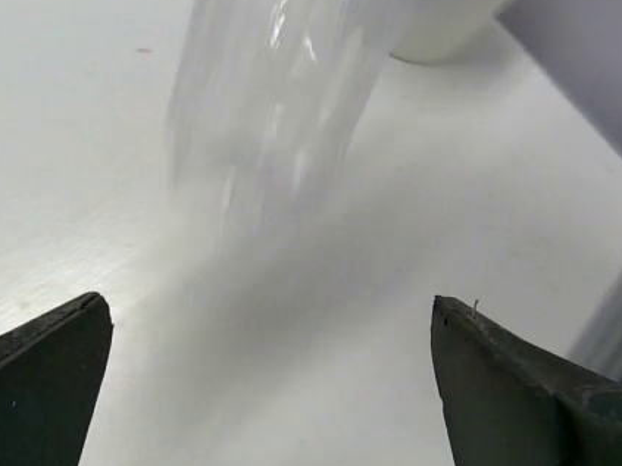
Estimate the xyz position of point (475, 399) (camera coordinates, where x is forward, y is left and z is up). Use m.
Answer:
(0.114, -0.032, -0.033)

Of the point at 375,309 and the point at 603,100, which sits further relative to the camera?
the point at 603,100

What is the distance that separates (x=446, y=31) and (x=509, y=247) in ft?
0.751

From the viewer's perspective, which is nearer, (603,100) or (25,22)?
(25,22)

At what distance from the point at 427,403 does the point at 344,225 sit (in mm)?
170

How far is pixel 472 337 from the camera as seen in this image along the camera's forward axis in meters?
0.116

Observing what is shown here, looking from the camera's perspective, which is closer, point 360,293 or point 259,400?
point 259,400

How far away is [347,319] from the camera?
1.620 feet

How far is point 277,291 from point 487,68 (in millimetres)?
383

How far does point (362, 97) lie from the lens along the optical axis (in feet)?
1.923

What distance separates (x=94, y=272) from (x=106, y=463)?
13.8cm

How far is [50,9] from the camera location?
498 mm

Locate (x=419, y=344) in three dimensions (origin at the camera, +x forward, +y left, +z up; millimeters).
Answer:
(510, -95, -98)

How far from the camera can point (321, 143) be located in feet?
1.787

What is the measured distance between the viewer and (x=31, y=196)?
1.427 ft

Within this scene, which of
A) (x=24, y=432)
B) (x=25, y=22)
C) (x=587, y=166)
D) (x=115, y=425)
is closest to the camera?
(x=24, y=432)

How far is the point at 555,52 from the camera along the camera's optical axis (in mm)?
730

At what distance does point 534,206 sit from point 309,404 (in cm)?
33.2

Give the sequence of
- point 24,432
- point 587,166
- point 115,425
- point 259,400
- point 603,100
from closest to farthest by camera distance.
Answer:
point 24,432 < point 115,425 < point 259,400 < point 587,166 < point 603,100

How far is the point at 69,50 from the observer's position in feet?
1.608

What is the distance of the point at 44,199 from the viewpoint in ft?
1.436

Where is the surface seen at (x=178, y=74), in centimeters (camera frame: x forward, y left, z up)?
(52.1, 12.0, 14.4)

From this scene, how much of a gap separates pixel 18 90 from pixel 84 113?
0.054m
